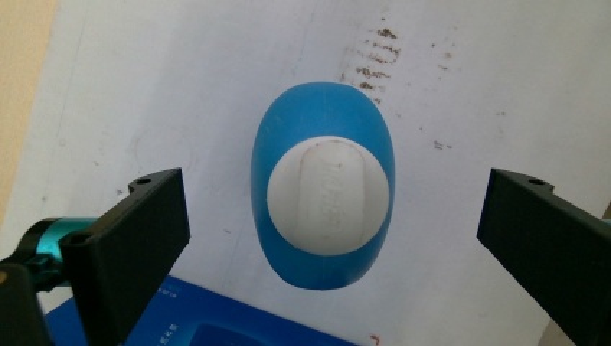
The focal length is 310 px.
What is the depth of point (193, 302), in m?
0.262
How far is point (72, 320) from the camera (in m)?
0.199
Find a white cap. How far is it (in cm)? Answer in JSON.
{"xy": [327, 188], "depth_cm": 7.3}
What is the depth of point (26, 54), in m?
0.263
